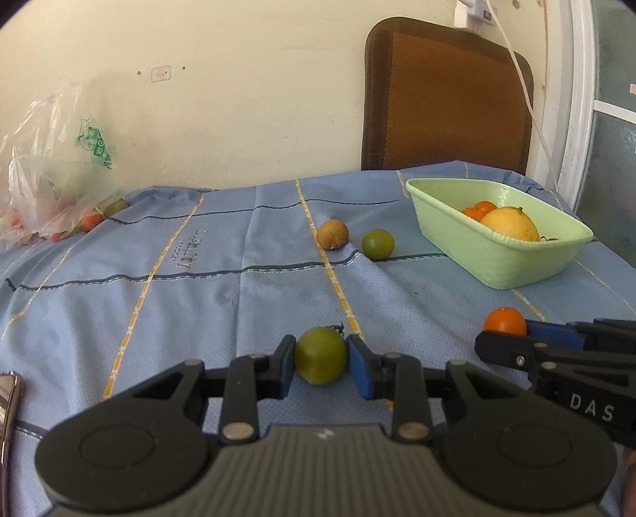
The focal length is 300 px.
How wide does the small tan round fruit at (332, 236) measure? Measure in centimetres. 2.9 cm
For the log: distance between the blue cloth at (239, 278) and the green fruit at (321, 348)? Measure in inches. 4.7 in
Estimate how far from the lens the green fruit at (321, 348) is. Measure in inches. 5.4 in
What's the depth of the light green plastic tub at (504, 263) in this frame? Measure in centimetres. 19.7 cm
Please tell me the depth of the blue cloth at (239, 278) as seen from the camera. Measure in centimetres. 23.0 cm
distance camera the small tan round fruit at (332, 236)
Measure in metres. 0.261 m
